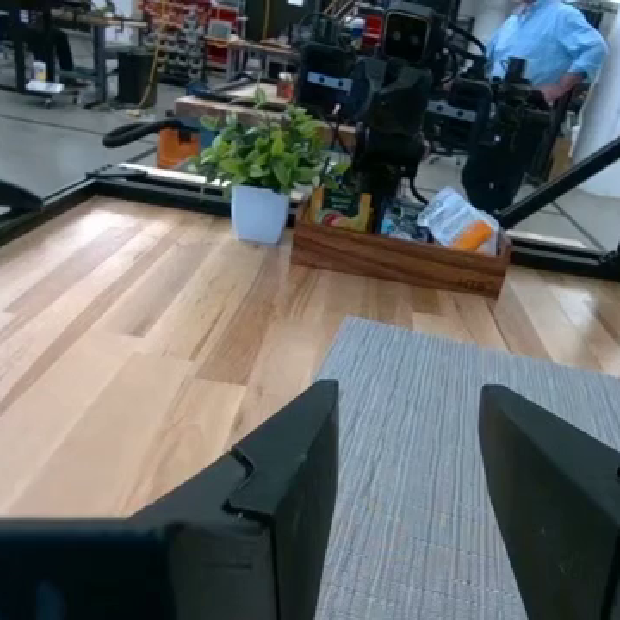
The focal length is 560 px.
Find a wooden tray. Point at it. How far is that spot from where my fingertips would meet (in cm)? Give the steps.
Where the fingertips would meet: pixel (422, 411), depth ≈ 11.0 cm
Wooden tray: pixel (429, 266), depth ≈ 62.7 cm
Ahead = object depth − fingertip depth = 62.7 − 11.0 = 51.7 cm
Right of the fingertips ≈ 5.6 cm
Down from the fingertips ≈ -7.3 cm
Total distance = √(ahead² + right² + down²) = √(51.7² + 5.6² + (-7.3)²) = 52.5 cm
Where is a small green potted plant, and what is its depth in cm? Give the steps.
Position in the image: (266, 157)
Opposite edges: (231, 185), (321, 131)
Size in pixels = √((321 − 231)² + (185 − 131)²) = 105 px
Actual size ≈ 12.1 cm
Depth = focal length × actual size / size in pixels = 560 × 12.1 / 105 = 64.5 cm
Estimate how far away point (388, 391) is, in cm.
43.0
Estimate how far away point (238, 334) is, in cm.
46.9
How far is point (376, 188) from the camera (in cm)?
65.4
